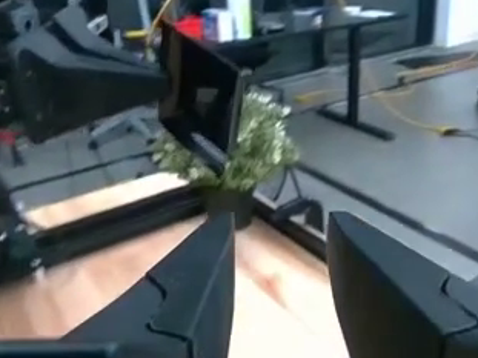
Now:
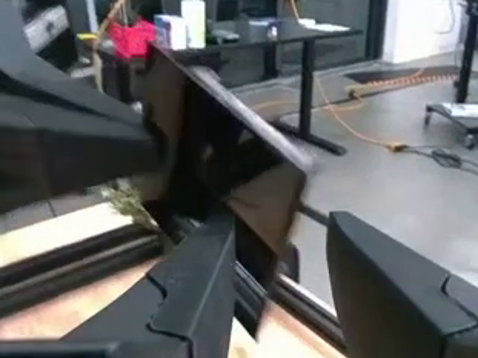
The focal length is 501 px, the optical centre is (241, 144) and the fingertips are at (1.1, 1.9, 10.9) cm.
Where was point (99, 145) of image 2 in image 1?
[134, 80]
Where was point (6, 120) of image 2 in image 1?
[85, 66]
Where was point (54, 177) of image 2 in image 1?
[108, 102]
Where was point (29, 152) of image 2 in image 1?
[96, 85]
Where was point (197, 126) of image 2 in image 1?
[193, 74]
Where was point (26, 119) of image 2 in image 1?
[95, 66]
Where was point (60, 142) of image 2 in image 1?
[114, 78]
